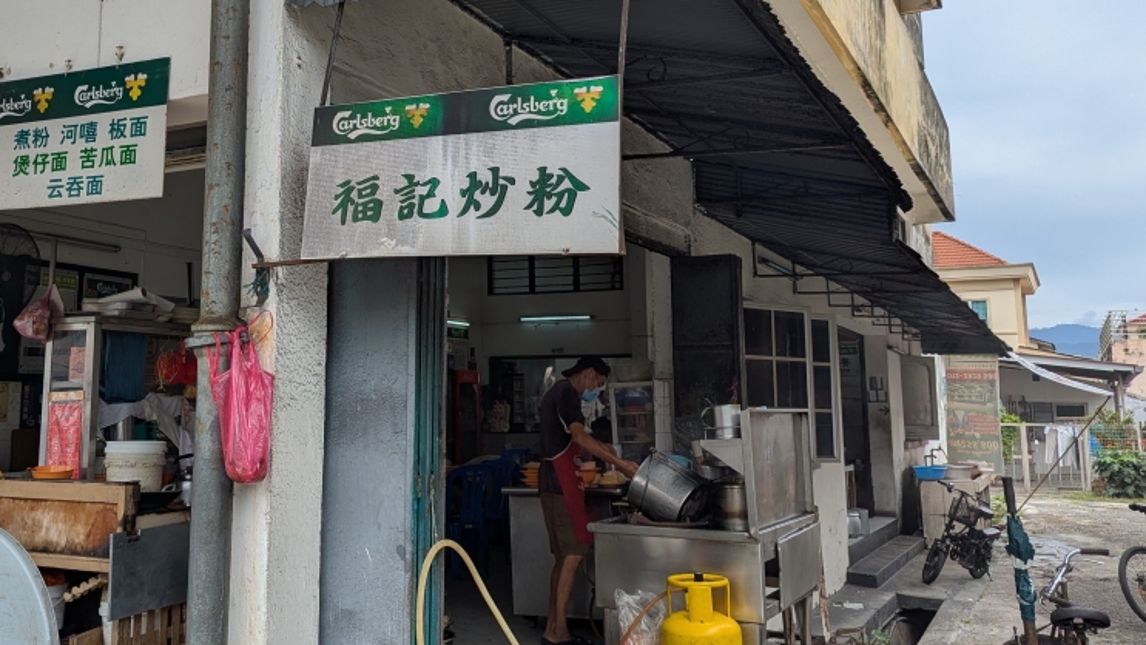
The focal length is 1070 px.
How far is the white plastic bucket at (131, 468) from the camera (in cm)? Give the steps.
Edge pixels: (103, 464), (165, 464)
Physical size ≈ 26.5 cm
Size in pixels = 165 - 103 = 62 px
Distance from the camera = focal length × physical size / size in pixels = 1070 × 26.5 / 62 = 457.3 cm
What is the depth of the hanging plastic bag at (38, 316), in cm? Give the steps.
Edge pixels: (56, 286), (17, 331)
Physical size ≈ 29.0 cm
Size in pixels = √((56 - 17)² + (331 - 286)²) = 60 px
Distance from the camera = focal length × physical size / size in pixels = 1070 × 29.0 / 60 = 517.2 cm
